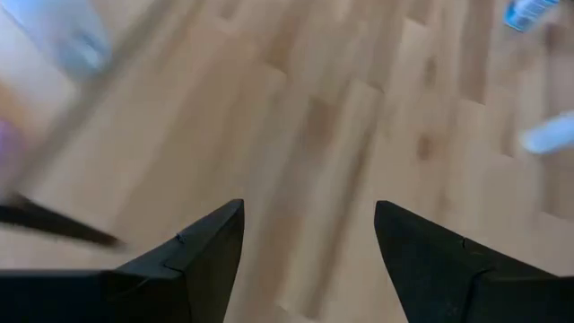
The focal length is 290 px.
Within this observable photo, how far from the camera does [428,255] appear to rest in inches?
2.93

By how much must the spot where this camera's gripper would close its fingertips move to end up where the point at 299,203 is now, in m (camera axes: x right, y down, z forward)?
(0.001, 0.023, 0.202)

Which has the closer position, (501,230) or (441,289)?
(441,289)

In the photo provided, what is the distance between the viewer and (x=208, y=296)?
2.72 inches

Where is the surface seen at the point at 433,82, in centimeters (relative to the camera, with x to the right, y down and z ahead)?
(20.0, -11.3, 40.0)

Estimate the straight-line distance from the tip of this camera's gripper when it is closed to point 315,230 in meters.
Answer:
0.201

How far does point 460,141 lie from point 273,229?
266 millimetres

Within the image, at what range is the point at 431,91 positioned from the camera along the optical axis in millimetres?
392

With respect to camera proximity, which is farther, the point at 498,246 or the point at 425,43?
the point at 425,43

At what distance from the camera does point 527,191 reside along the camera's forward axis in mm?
358

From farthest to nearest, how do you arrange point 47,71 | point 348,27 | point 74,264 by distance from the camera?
point 348,27
point 47,71
point 74,264

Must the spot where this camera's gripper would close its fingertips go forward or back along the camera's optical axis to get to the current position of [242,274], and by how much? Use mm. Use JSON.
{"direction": "forward", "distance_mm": 169}

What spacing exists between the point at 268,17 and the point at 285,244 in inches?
11.92

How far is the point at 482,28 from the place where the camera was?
0.454 metres

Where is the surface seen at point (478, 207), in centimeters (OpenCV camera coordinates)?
(22.4, 5.2, 34.1)

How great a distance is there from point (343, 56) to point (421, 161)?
17.2cm

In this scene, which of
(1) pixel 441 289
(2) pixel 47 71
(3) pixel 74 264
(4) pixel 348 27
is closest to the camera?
(1) pixel 441 289

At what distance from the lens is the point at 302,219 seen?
306 millimetres

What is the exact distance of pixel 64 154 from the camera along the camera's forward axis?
293 millimetres

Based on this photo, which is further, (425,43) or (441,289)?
(425,43)

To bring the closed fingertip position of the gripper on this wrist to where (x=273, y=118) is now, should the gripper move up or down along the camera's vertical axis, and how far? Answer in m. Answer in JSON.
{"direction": "up", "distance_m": 0.072}

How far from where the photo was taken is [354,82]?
37.9 centimetres

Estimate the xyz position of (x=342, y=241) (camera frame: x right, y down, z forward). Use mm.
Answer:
(55, 81, 303)

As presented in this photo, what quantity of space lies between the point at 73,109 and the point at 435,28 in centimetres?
49.6

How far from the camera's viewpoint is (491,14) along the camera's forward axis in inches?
18.41

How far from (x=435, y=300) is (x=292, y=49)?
364mm

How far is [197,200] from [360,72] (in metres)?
0.264
